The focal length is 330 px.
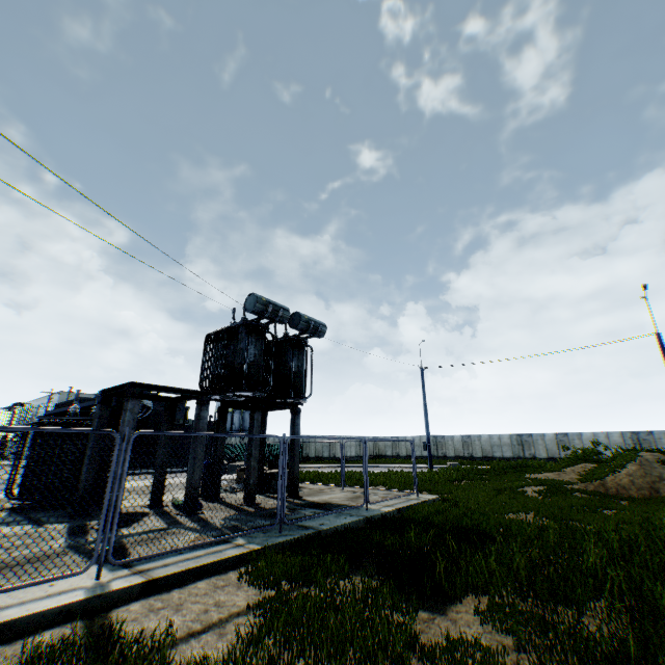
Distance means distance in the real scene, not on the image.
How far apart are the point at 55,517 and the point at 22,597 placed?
6.52 meters

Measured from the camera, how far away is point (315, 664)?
3.15 meters

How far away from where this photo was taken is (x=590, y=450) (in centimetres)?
1641

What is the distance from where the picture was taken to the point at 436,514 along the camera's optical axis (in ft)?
32.4

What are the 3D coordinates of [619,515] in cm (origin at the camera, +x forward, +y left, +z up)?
(923, -797, -509)

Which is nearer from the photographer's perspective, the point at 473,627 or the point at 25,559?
the point at 473,627

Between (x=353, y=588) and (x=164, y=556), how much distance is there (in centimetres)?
368

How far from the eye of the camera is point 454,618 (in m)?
4.24

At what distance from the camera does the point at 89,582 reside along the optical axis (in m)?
4.95

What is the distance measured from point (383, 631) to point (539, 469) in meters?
16.2

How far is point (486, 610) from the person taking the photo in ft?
14.3

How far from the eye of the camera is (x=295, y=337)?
14.9 metres

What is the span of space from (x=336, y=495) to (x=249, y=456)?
431 centimetres

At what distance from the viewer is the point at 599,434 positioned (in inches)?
1459

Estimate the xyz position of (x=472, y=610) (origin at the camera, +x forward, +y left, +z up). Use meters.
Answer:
(4.45, -1.87, -3.72)

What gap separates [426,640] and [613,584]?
2.83m

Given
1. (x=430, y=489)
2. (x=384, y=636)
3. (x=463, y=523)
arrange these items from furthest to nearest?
(x=430, y=489) > (x=463, y=523) > (x=384, y=636)

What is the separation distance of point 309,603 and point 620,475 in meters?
16.1

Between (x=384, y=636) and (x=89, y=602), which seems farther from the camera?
(x=89, y=602)

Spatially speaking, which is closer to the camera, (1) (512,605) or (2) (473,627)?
(2) (473,627)

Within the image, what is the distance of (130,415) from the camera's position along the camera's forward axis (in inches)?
360

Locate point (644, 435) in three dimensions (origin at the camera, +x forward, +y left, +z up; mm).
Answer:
(34781, -32662, -10815)

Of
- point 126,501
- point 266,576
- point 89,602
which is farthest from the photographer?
point 126,501
